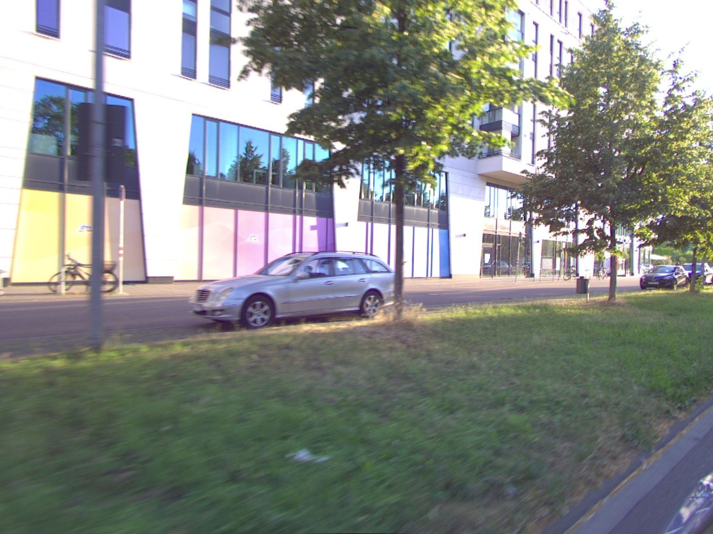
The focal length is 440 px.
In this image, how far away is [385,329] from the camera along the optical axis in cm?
752

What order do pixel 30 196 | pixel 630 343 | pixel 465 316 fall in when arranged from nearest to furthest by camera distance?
pixel 630 343 → pixel 465 316 → pixel 30 196

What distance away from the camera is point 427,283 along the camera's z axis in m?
22.9

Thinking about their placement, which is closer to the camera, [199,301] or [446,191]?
[199,301]

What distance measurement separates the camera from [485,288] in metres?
21.2

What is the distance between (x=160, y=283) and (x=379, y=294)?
10.9 meters

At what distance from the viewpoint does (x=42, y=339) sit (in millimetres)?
7049

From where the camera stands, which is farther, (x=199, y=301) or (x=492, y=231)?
(x=492, y=231)

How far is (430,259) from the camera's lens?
28449 millimetres

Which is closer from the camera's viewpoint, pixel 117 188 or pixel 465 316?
pixel 465 316

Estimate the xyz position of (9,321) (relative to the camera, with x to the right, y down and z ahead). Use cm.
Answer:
(-671, 102, 861)

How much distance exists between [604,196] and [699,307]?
4655 millimetres

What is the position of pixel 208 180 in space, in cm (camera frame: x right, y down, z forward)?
(-635, -361, 1904)

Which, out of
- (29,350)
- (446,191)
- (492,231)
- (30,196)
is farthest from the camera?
(492,231)

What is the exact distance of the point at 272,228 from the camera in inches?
830

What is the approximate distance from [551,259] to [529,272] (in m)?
3.71

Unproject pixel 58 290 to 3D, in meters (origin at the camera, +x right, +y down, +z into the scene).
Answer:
(-8.74, 0.66, 13.03)

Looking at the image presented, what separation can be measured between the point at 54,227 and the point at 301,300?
11.9 m

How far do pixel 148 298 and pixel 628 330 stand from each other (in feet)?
40.0

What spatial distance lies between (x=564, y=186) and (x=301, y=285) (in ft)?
30.0

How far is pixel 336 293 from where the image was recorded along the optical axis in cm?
934

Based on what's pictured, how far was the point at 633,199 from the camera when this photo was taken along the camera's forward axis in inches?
488

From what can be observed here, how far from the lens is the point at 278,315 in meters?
8.52
